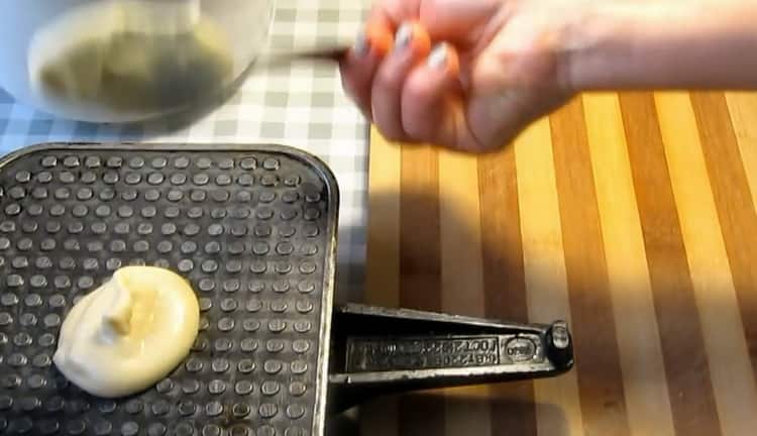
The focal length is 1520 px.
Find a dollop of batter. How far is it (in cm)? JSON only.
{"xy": [128, 332], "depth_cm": 79.8}
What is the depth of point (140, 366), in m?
0.783
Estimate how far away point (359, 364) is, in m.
0.837
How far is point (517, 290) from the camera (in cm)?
94.6
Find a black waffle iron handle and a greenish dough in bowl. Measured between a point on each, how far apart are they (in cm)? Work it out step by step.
Black waffle iron handle: at (435, 351), depth ≈ 84.6 cm
Greenish dough in bowl: at (139, 71), depth ≈ 92.4 cm
Offset across the image ≈ 24.1 cm
Depth offset = 92.4 − 84.6 = 7.8 cm
Straight-line distance = √(offset across the image² + depth offset²) = √(24.1² + 7.8²) = 25.3 cm
